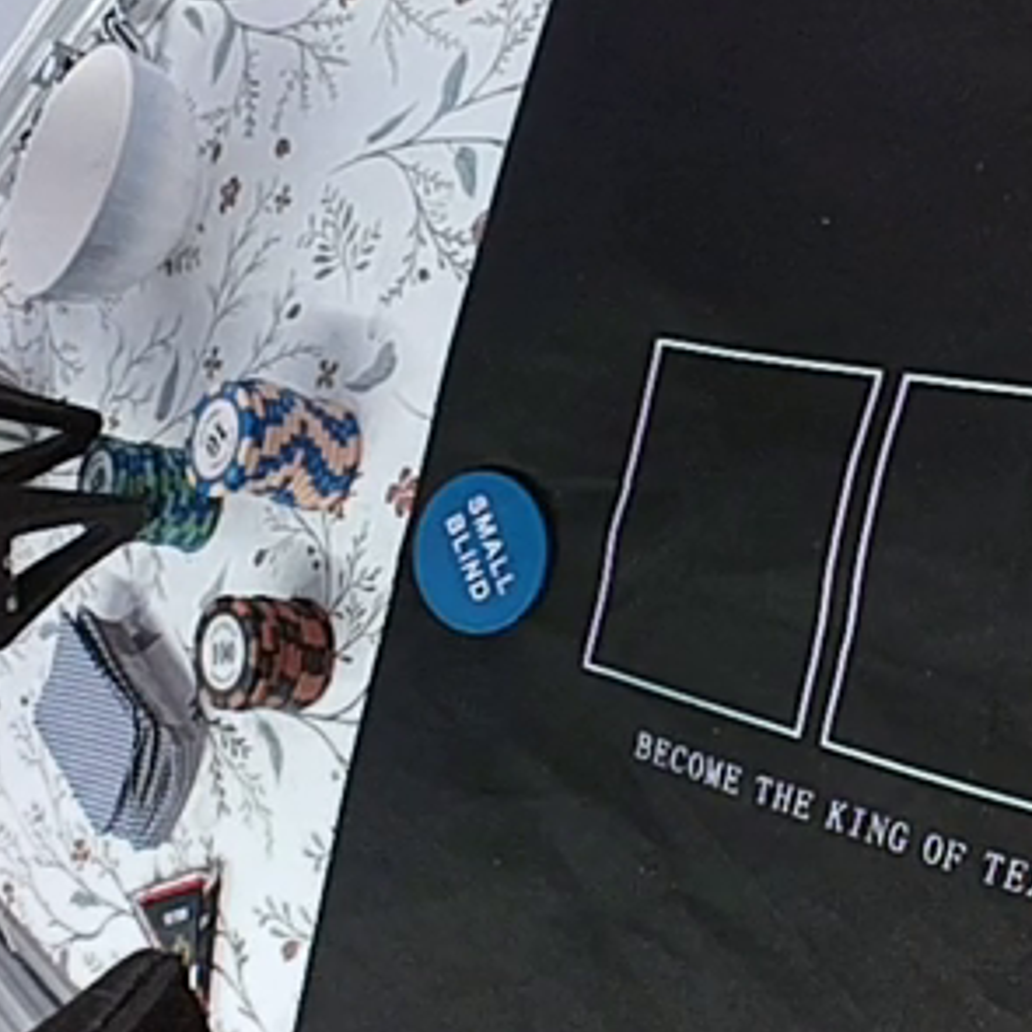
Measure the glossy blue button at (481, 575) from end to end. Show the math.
Actual size ≈ 4.8 cm
Opposite edges: (481, 474), (481, 634)
Size in pixels = 634 − 474 = 160 px
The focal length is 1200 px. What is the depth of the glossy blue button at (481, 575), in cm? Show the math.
Depth = focal length × actual size ÷ size in pixels = 1200 × 4.8 ÷ 160 = 36.0 cm
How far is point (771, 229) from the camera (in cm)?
32.6
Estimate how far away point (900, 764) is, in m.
0.275
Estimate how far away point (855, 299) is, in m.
0.307
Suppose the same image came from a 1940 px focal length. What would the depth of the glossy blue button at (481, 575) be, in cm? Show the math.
Depth = focal length × actual size ÷ size in pixels = 1940 × 4.8 ÷ 160 = 58.2 cm
